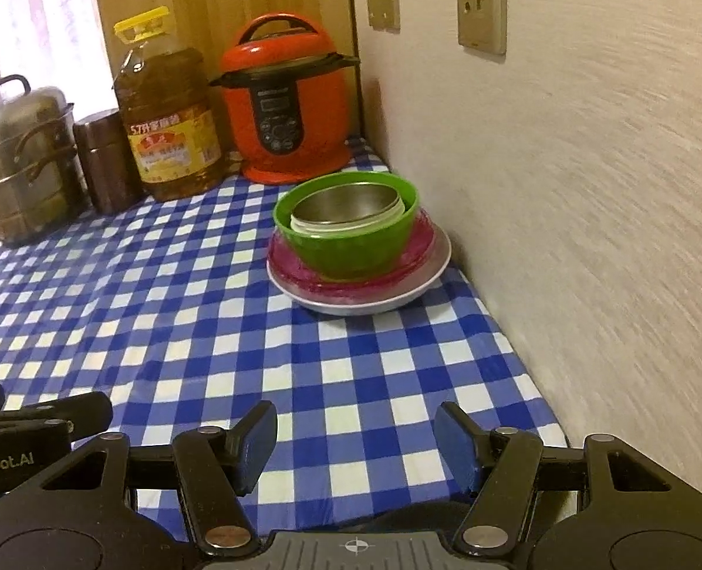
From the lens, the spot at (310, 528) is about 271 millimetres away.
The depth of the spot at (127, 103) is 645 millimetres.
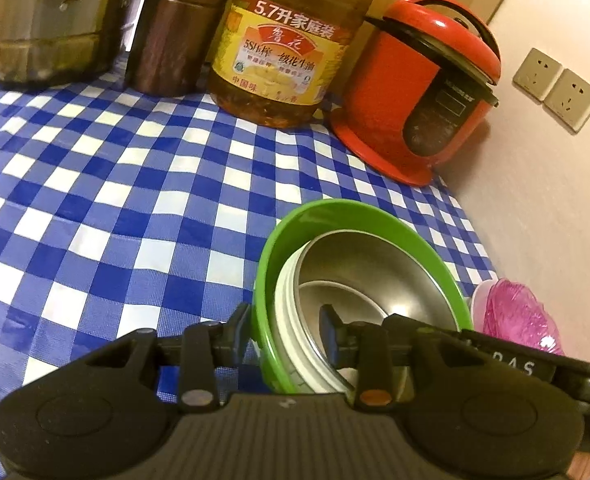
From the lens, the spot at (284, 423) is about 53 millimetres away.
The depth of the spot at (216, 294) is 209 millimetres.
